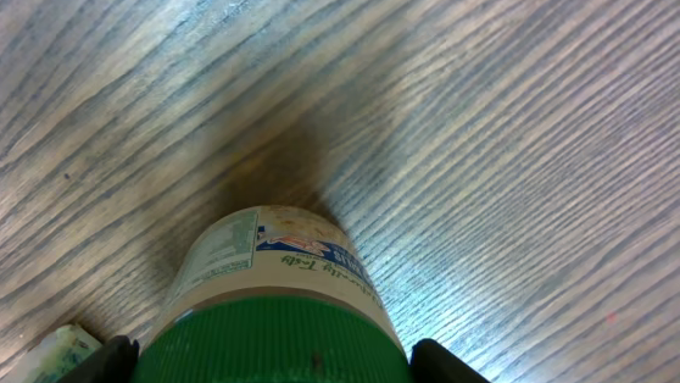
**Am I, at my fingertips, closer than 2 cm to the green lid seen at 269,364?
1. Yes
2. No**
2

